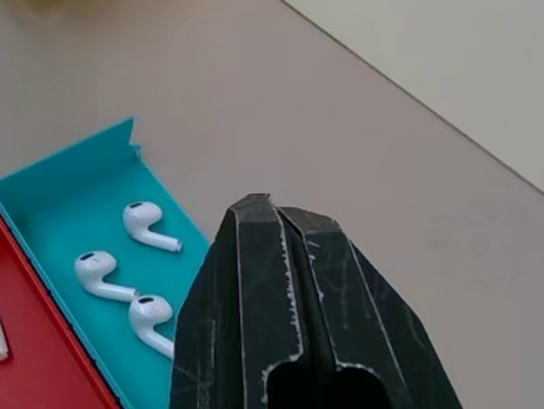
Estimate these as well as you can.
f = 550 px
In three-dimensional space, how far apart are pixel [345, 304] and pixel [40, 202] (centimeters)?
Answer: 21.0
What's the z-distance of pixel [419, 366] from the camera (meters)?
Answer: 0.063
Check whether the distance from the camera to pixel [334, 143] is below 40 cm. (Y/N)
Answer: Y
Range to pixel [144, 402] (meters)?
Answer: 0.209
